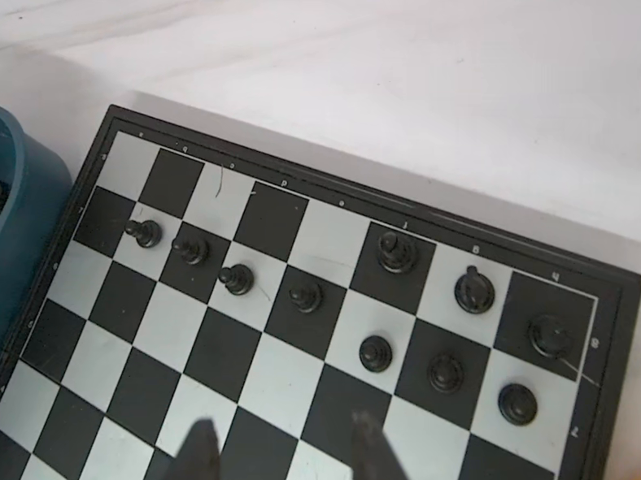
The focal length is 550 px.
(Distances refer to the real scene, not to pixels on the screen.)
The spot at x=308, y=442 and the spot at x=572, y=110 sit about 210 mm from each other.
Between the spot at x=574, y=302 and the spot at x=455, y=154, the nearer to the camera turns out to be the spot at x=574, y=302.
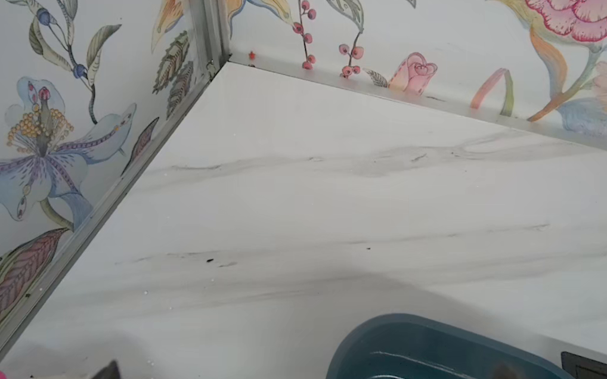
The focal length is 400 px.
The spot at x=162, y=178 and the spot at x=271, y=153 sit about 114 mm from each other.
